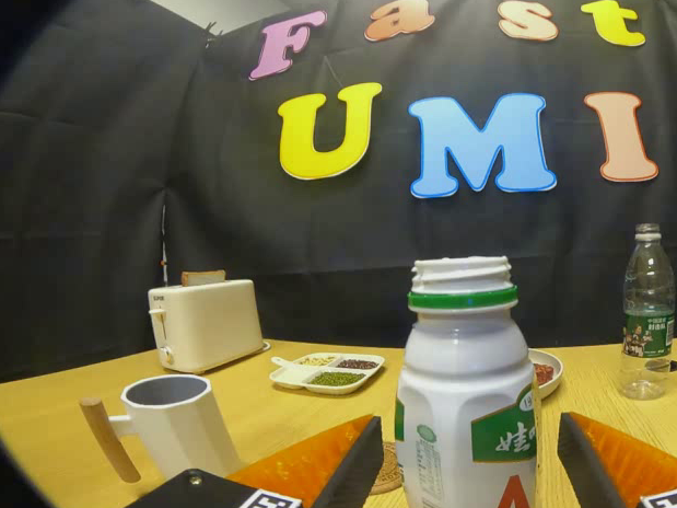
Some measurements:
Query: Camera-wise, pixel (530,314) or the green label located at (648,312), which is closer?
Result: The green label located at (648,312), by the look of it.
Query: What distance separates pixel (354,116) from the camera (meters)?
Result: Approximately 0.995 m.
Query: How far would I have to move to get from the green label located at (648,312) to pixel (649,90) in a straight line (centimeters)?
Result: Around 78.8 cm, point to point.
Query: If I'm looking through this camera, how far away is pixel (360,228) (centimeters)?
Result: The depth is 95.8 cm.
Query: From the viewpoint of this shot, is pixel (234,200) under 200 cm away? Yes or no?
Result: Yes
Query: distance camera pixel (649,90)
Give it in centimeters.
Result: Pixel (649,90) sits about 56.8 cm away.
